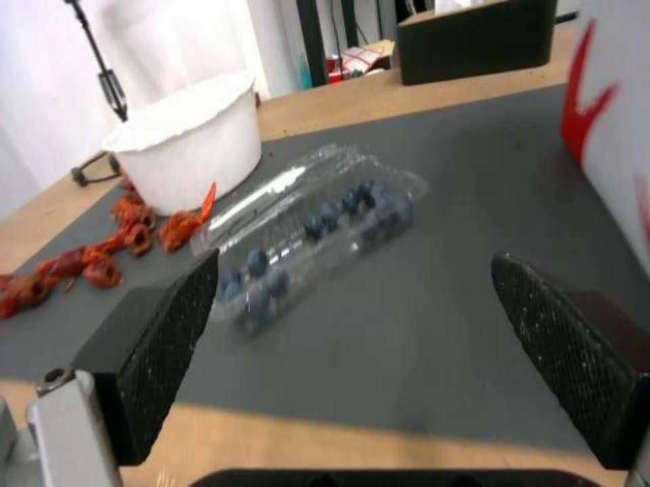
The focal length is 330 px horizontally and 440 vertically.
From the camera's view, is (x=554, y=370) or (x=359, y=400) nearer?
(x=554, y=370)

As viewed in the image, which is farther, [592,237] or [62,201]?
[62,201]

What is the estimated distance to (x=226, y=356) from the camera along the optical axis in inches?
10.13

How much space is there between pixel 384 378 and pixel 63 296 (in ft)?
1.328

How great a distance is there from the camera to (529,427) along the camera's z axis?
0.172m

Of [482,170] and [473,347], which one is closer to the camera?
[473,347]

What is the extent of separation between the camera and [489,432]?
0.175 meters

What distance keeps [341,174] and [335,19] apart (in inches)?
41.76

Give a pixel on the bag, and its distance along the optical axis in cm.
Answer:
(613,115), 21.7 cm

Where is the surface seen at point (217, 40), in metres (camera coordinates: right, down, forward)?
(-0.237, -0.339, 0.712)

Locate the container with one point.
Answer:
(319, 222)

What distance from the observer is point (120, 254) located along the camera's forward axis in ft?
1.410

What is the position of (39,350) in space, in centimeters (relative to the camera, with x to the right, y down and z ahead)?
(-29.5, 8.0, 33.5)

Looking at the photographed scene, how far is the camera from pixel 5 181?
102.0 centimetres

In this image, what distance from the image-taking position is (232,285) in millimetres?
299

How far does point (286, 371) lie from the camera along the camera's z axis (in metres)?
0.233

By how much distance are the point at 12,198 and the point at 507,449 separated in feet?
4.626

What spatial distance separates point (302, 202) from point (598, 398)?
31.3 centimetres

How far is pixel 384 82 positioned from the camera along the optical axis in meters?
0.631
